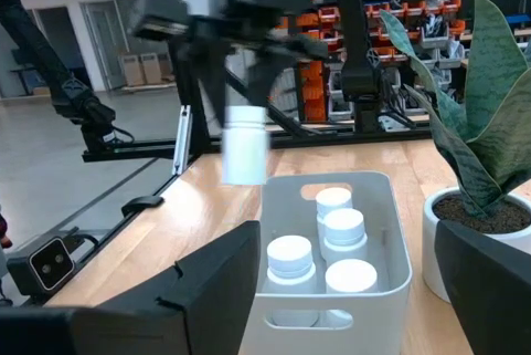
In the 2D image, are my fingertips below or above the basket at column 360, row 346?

above

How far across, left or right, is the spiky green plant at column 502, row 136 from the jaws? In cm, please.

11.5 centimeters to the right

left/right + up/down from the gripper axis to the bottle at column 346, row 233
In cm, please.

1.9 centimeters to the right and 10.2 centimeters down

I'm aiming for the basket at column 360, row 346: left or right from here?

right

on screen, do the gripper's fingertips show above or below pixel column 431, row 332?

above

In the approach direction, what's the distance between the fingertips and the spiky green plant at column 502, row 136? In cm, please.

around 13.2 centimeters

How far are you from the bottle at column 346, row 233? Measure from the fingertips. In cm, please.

around 20.4 centimeters

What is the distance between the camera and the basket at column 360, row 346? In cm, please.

around 23.7 centimeters

